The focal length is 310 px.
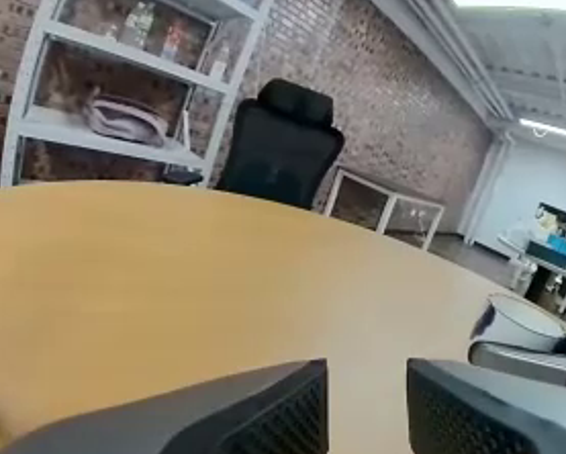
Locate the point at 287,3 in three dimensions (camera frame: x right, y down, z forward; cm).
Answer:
(-5.7, -170.3, 206.8)

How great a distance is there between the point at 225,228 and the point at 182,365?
0.959 feet

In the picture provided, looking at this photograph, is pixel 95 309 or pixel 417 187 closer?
pixel 95 309

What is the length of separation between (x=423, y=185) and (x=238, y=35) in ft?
10.792

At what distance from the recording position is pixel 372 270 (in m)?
0.508

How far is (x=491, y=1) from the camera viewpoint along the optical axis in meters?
1.481

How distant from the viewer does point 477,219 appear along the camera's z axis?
467.4 cm

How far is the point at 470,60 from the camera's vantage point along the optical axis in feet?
9.653

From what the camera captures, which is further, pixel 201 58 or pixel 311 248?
pixel 201 58

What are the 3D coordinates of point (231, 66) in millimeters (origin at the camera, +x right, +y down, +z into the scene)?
(-407, -1125, 2095)

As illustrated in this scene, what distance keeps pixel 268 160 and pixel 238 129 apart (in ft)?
0.635

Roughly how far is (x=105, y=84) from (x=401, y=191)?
2457mm

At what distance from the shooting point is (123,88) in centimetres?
181.0

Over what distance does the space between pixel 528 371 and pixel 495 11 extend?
348.8 centimetres

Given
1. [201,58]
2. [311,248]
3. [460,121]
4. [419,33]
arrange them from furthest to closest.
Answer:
[460,121] → [419,33] → [201,58] → [311,248]

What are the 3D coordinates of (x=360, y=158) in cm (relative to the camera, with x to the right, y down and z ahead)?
(81.7, -74.1, 320.2)

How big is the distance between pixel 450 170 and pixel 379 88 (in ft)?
7.779

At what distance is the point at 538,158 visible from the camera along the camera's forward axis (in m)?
3.809

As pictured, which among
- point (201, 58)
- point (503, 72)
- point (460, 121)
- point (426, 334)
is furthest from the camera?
point (460, 121)

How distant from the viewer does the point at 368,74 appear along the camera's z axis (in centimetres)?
276.2

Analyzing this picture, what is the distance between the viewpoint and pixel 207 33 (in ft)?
6.262

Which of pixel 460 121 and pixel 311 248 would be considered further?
pixel 460 121

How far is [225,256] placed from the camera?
42.2cm
